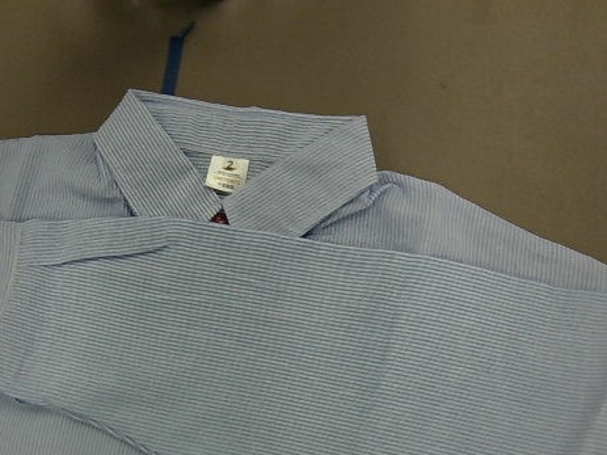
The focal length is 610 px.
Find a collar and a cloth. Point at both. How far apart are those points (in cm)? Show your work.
Collar: at (320, 155), depth ≈ 39.3 cm
Cloth: at (372, 392), depth ≈ 36.6 cm
Offset across the image ≈ 15.3 cm
Depth offset = 39.3 - 36.6 = 2.7 cm
Distance = √(offset across the image² + depth offset²) = √(15.3² + 2.7²) = 15.5 cm
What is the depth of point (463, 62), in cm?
40.3
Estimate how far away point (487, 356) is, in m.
0.363
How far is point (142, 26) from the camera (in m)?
0.432
